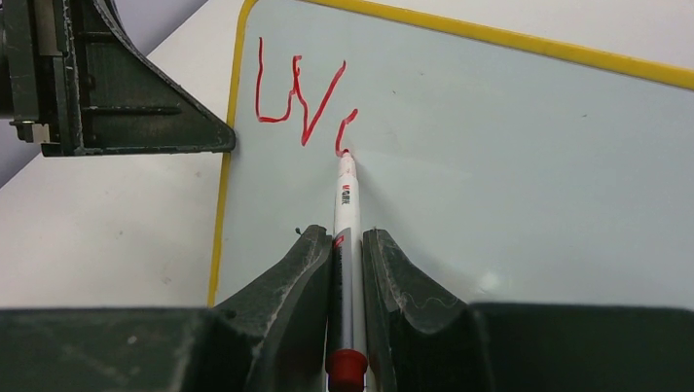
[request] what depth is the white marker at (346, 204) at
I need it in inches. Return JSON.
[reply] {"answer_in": 6.3}
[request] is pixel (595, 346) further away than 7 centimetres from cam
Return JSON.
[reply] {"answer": false}
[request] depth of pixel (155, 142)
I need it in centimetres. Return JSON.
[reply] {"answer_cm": 23.8}
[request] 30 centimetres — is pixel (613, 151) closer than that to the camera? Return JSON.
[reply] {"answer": true}
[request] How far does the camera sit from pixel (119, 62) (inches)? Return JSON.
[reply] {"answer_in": 8.8}
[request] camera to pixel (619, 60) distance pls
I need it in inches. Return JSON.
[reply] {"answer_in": 5.6}
